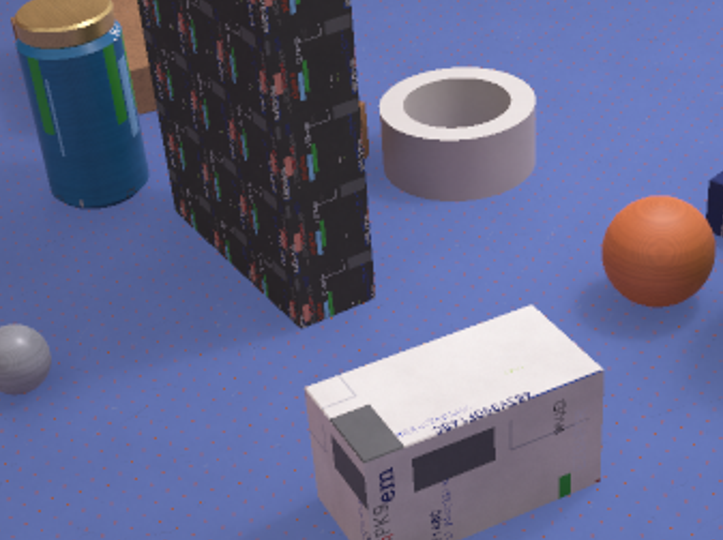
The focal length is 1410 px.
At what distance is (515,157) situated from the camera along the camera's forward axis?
0.98 meters

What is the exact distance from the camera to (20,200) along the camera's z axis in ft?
3.39

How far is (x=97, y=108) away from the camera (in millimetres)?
967

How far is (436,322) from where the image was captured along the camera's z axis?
86.6 centimetres

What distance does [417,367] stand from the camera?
70.6cm

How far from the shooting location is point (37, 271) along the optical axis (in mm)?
950

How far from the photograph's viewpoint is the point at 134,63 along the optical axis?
111.9cm

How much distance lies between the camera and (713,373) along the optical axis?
2.637 ft
